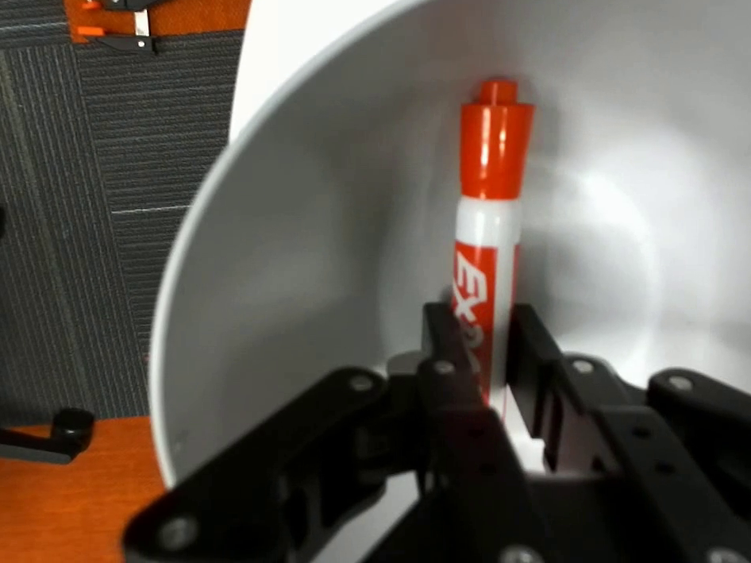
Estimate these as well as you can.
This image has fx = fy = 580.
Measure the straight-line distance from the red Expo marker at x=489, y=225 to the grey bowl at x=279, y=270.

2 inches

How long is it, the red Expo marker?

3 inches

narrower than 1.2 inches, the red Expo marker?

yes

